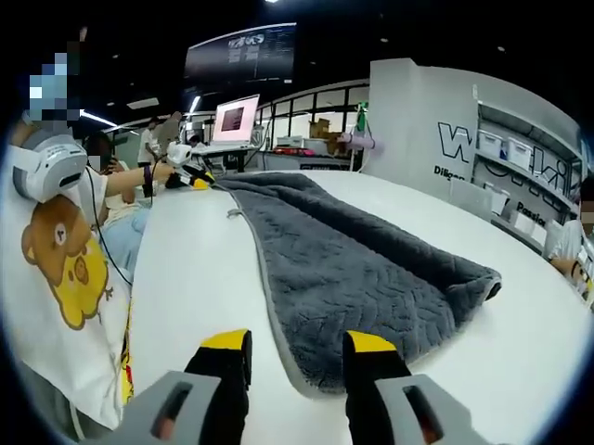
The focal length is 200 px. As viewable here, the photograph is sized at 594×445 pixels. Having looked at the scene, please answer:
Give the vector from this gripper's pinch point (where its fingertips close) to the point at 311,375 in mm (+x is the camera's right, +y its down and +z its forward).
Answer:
(-3, 38, -16)

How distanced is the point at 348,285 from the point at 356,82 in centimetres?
434.5

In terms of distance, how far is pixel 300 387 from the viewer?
4.25 inches

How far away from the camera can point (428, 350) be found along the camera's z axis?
0.117 meters

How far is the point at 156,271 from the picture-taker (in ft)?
0.662

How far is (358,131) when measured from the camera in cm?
223.7

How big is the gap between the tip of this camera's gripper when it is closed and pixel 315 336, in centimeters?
2.2

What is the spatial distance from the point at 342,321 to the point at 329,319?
0.010 metres

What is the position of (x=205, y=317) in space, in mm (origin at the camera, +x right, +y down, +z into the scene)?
(-86, 72, 156)

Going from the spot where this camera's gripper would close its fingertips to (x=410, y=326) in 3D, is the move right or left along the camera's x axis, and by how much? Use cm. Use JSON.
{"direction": "right", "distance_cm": 9.0}

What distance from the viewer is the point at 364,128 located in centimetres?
220.9

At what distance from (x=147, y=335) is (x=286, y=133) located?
19.416 feet

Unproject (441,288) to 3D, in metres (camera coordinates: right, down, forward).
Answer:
(0.176, 0.061, 0.190)

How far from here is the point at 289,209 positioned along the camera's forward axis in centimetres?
39.3

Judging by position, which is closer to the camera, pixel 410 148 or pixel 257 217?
pixel 257 217

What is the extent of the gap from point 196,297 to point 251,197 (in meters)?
0.317

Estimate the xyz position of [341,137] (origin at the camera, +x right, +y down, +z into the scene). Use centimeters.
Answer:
(53.4, -128.6, 219.9)

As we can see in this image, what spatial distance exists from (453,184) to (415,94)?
6.001 feet

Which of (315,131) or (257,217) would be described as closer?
(257,217)

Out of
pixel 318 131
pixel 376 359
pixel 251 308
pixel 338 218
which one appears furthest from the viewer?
pixel 318 131

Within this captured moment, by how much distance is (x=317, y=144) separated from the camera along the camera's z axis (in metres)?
2.710

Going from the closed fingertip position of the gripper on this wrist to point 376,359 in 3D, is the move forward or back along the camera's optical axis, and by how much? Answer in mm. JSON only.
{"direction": "back", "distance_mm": 55}

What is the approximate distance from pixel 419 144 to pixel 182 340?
2.928m

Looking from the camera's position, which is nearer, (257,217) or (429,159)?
(257,217)

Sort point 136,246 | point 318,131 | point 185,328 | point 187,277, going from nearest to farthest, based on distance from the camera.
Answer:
point 185,328 < point 187,277 < point 136,246 < point 318,131

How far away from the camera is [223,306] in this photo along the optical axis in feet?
0.566

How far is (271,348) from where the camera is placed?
0.138m
